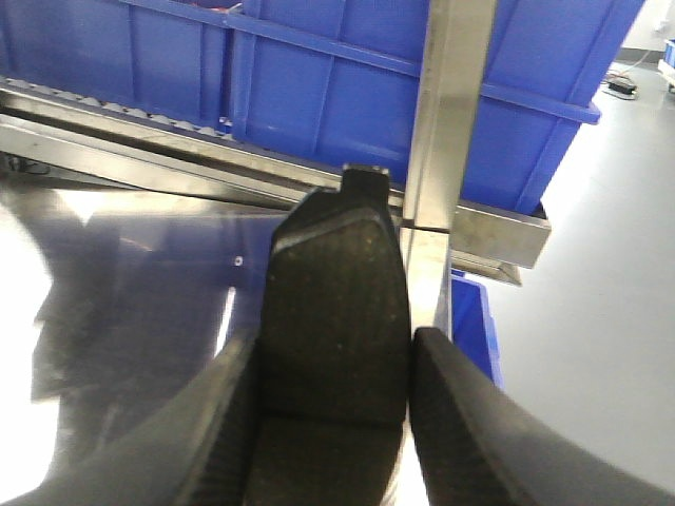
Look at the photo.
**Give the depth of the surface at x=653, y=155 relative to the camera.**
118.3 inches

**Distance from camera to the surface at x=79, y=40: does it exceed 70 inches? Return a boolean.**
false

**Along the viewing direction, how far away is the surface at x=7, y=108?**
27.9 inches

